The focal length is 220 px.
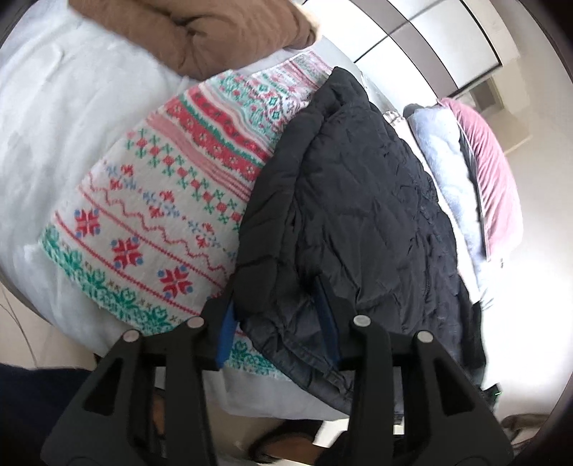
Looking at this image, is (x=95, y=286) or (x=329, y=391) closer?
(x=95, y=286)

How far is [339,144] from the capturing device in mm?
210

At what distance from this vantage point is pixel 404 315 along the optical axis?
0.580ft

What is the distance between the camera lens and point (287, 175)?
0.150m

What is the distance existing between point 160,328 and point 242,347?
4.9 centimetres

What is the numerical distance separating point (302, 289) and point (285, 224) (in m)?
0.039

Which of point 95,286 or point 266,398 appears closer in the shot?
point 95,286

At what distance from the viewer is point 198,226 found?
0.125m

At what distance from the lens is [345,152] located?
0.691 ft

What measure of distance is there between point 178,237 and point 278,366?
0.306ft

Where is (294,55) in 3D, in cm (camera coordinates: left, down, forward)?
(-3.5, -37.2, 36.1)

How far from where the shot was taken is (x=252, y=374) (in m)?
0.118

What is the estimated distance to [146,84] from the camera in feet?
0.429

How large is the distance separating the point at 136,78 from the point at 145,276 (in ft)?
0.537

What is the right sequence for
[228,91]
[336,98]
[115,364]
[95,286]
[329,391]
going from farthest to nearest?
[336,98] → [228,91] → [329,391] → [95,286] → [115,364]

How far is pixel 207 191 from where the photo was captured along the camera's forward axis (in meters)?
0.135

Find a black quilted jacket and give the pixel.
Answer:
(358, 200)

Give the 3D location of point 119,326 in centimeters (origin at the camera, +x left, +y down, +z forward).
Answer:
(8.1, 4.9, 8.3)

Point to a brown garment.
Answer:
[214,32]
